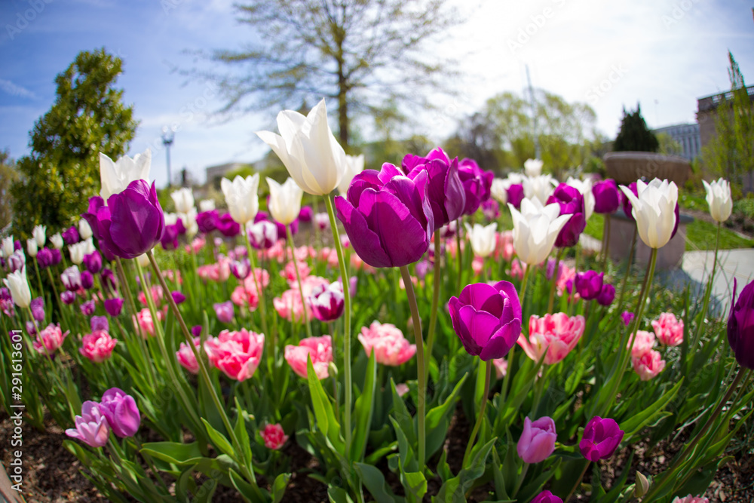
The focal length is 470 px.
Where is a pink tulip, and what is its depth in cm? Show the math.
Position in the image: (552, 336)
Edge pixels: (523, 348), (583, 323)
Apparent span = √((583 − 523)² + (348 − 323)²) = 65 px
True span ≈ 7.5 cm
Depth = focal length × true span ÷ apparent span = 470 × 7.5 ÷ 65 = 54.2 cm
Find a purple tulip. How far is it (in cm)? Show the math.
Position in the image: (387, 216)
Edge pixels: (371, 170), (404, 265)
Apparent span = √((404 − 371)² + (265 − 170)²) = 101 px
True span ≈ 7.4 cm
Depth = focal length × true span ÷ apparent span = 470 × 7.4 ÷ 101 = 34.4 cm
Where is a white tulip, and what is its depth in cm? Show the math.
Position in the image: (308, 149)
Edge pixels: (283, 110), (332, 188)
Apparent span = √((332 − 283)² + (188 − 110)²) = 92 px
True span ≈ 8.2 cm
Depth = focal length × true span ÷ apparent span = 470 × 8.2 ÷ 92 = 41.9 cm
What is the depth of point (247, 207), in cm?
68.3
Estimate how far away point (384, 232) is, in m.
0.339
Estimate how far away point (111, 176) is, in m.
0.490
